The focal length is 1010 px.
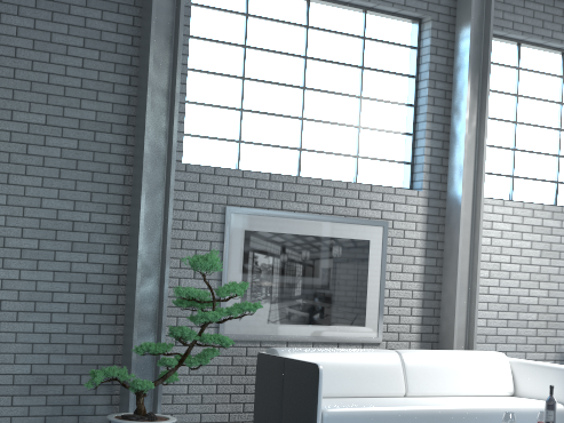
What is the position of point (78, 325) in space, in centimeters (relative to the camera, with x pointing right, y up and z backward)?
(-143, -80, -712)

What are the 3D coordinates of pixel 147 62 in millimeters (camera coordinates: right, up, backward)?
(-943, 1040, -7165)

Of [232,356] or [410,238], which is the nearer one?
[232,356]

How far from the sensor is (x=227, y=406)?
7.66 metres

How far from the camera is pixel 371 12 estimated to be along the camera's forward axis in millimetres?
8597

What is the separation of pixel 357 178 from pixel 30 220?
2.82 m

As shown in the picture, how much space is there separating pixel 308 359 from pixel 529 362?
1.90 m

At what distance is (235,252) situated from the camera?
7.71m

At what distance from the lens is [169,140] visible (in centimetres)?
724

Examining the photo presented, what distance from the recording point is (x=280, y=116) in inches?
322

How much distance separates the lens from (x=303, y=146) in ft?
27.2

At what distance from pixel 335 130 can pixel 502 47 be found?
1982mm

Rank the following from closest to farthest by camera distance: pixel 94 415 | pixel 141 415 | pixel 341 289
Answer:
1. pixel 141 415
2. pixel 94 415
3. pixel 341 289

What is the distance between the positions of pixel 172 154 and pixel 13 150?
3.55 ft

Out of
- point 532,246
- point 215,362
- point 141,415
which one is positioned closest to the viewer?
point 141,415

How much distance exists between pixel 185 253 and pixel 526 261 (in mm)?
3333

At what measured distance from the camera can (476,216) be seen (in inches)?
336

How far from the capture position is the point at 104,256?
724cm

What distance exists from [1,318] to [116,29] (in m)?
2.20

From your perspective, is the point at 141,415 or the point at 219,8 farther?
the point at 219,8

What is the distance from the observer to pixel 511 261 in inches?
356

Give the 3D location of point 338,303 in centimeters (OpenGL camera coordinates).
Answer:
(45, -74, -814)

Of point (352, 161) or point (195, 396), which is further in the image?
point (352, 161)
